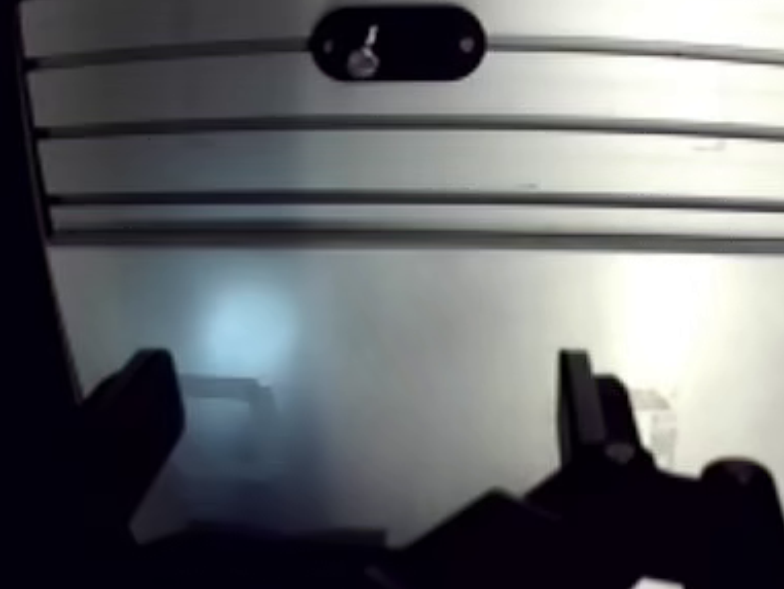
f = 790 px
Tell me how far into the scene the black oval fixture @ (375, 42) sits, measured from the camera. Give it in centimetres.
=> 44.0 cm
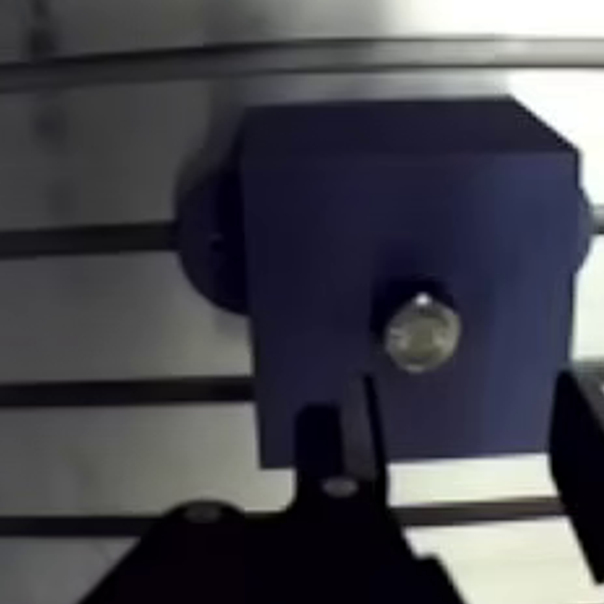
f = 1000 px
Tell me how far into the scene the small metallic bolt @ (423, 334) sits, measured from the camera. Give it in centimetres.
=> 21.4 cm
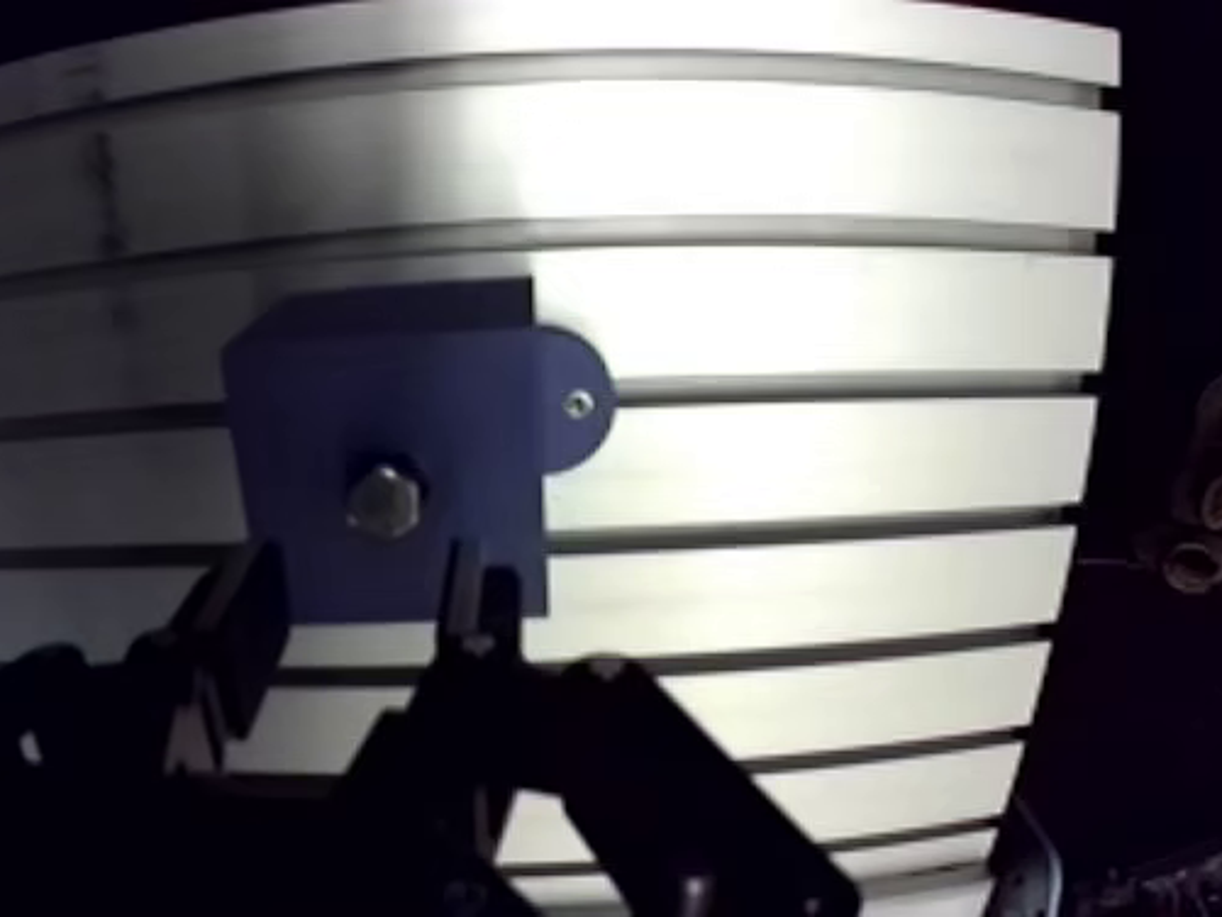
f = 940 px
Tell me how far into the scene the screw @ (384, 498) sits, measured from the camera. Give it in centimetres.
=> 21.3 cm
